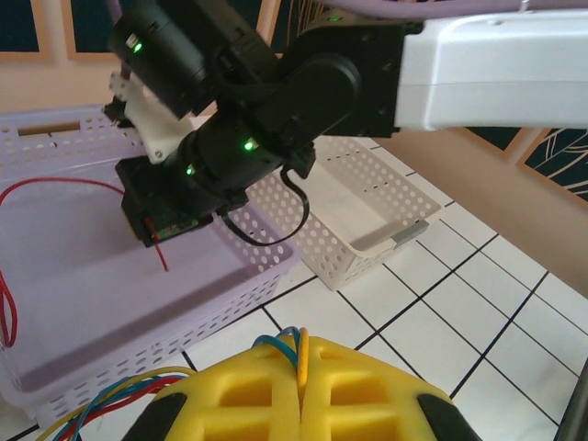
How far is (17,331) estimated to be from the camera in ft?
1.036

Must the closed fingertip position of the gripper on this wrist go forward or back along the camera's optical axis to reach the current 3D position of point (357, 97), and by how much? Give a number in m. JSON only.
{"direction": "forward", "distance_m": 0.091}

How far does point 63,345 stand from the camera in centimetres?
31.9

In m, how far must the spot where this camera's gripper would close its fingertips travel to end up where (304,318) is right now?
0.330

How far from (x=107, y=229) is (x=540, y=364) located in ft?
1.860

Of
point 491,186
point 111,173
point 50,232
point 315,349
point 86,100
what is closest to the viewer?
point 315,349

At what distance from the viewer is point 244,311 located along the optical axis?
1.275 ft

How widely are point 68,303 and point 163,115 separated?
207mm

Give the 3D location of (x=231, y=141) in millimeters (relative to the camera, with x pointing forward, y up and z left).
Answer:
(228, 51, 38)

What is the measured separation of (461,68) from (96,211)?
0.421 meters

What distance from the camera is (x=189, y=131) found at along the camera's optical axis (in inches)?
11.38

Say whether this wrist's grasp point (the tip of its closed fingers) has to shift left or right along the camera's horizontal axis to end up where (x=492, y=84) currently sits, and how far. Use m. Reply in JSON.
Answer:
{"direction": "right", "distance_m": 0.098}

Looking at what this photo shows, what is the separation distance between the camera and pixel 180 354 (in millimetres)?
345

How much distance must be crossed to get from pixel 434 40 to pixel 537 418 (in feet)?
1.427

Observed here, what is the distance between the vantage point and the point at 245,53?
0.682ft

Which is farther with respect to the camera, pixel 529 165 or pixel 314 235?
pixel 529 165

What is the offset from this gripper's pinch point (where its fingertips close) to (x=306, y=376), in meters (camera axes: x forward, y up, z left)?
(-0.023, 0.004, -0.001)

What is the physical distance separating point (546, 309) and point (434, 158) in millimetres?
370

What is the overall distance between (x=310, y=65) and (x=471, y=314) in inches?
17.58

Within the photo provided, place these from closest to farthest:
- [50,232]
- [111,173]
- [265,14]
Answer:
[50,232] < [111,173] < [265,14]

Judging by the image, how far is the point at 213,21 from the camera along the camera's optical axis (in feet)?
0.647

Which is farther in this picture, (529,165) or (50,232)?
(529,165)

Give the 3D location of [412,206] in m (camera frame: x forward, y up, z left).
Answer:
(0.560, 0.025, -0.186)

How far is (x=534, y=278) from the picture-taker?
0.600m

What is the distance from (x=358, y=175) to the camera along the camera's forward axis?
2.030ft

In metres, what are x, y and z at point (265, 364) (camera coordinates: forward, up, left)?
(0.076, -0.030, 0.005)

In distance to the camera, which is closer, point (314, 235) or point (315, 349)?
point (315, 349)
